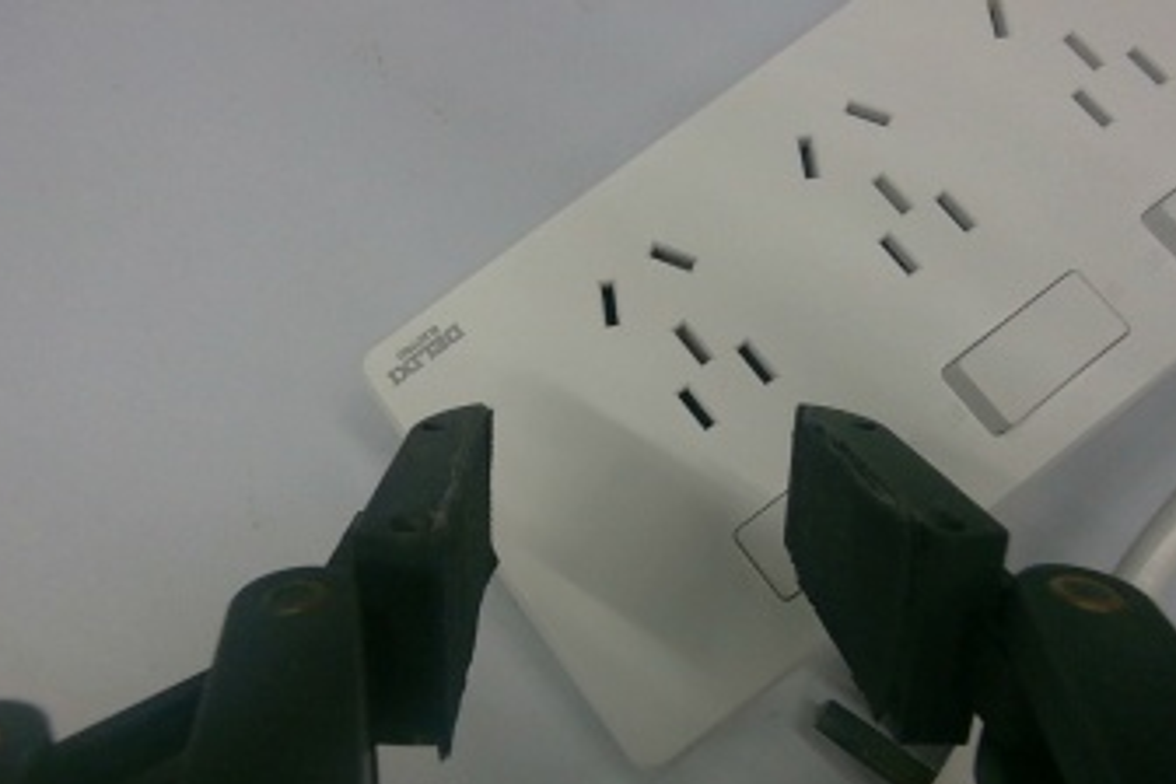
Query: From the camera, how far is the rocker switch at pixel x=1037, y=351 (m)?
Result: 0.122 metres.
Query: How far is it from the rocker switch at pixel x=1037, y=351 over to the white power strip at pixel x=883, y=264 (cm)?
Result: 2.8 centimetres.
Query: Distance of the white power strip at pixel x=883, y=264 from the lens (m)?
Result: 0.127 metres.
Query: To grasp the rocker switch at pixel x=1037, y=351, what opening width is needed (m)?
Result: 0.014 metres.
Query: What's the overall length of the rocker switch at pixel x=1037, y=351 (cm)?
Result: 3.0 centimetres.
